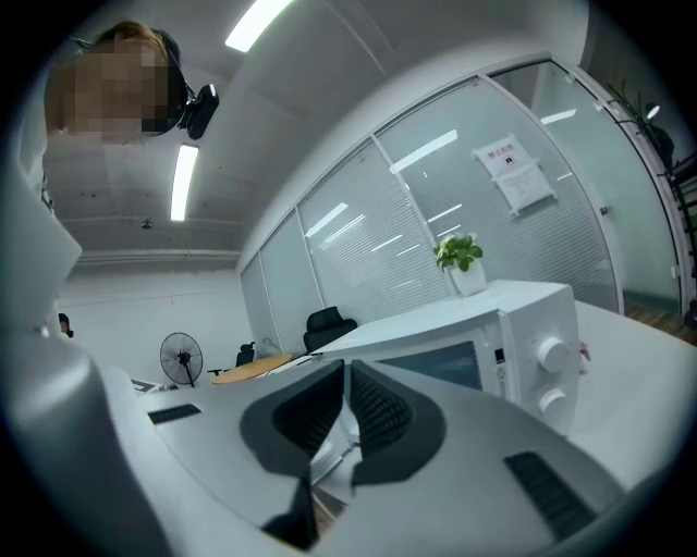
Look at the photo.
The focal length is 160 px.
far object pixel (243, 224) vs pixel (349, 224) - pixel (243, 224)
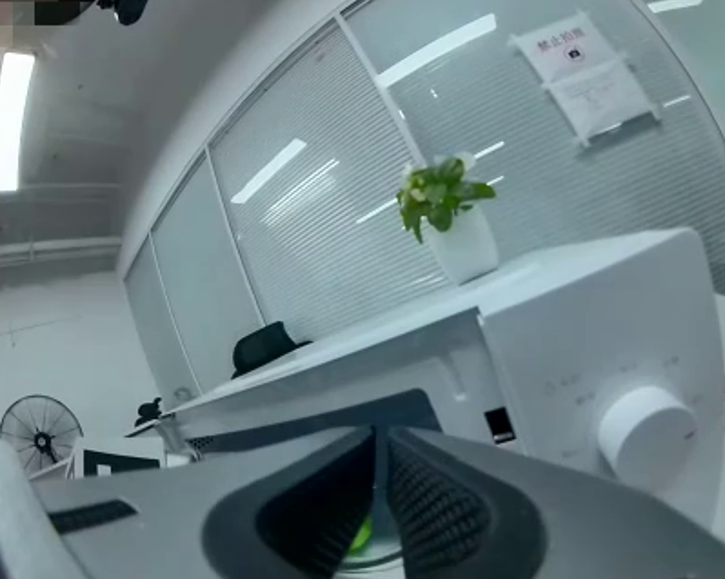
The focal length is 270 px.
far object pixel (164, 233) vs pixel (215, 71) - pixel (164, 233)
